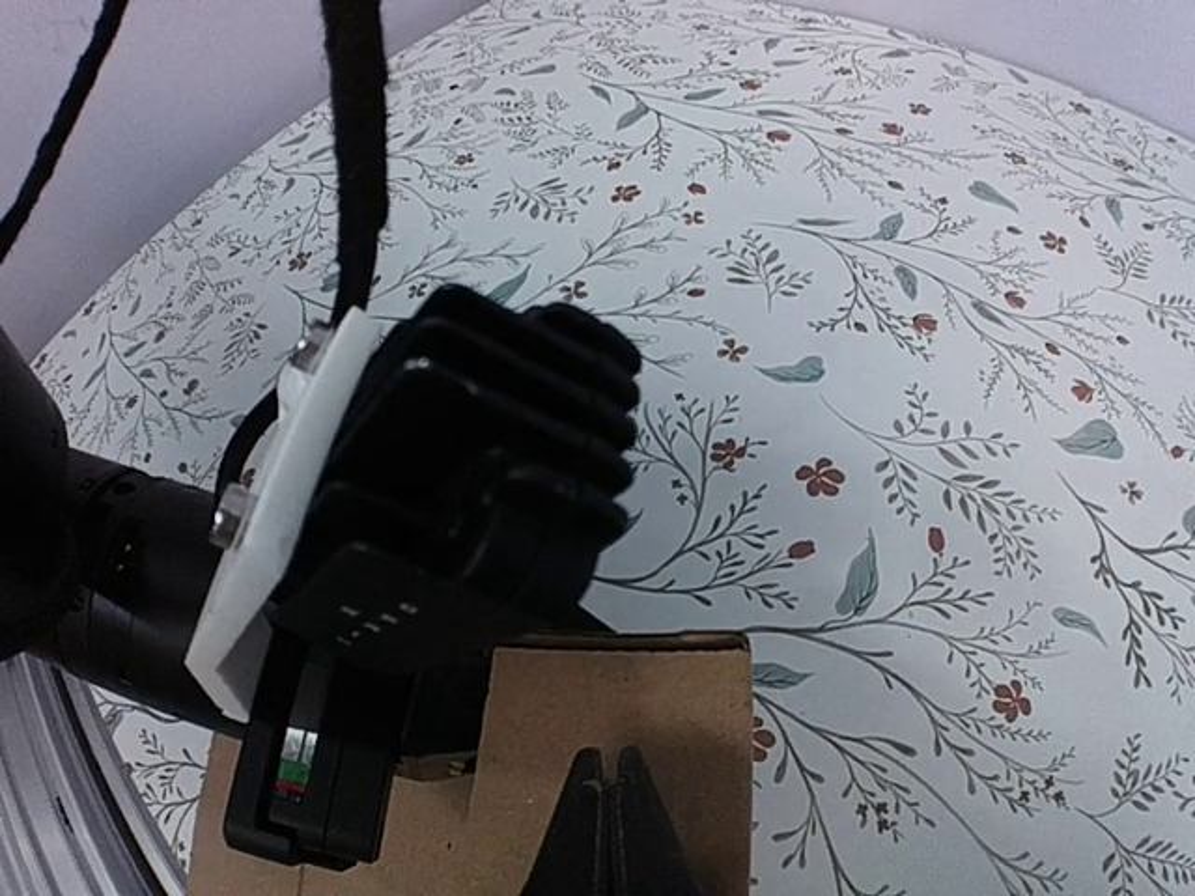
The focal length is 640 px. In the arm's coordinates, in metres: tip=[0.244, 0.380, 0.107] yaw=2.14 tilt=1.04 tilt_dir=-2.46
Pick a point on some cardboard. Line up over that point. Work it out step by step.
Cardboard: at (669, 695)
Going straight down, the gripper lands at: (667, 794)
Error right in the picture ~ 0.010 m
Error up in the picture ~ 0.014 m
Picture right, in the arm's axes = (cos(yaw), sin(yaw)) = (cos(2.14), sin(2.14)) = (-0.539, 0.842)
Picture up, in the arm's axes = (-sin(yaw), cos(yaw)) = (-0.842, -0.539)
Move = error right * picture right + error up * picture up = 0.010 * (-0.539, 0.842) + 0.014 * (-0.842, -0.539) = (-0.017, 0.001) m
Goal = tip + move = (0.244, 0.380) + (-0.017, 0.001) = (0.227, 0.381) m
Length of the move = sqrt((-0.017)**2 + 0.001**2) = 0.017 m
Lined up already (within 0.02 m)? 0.017 < 0.02, so yes
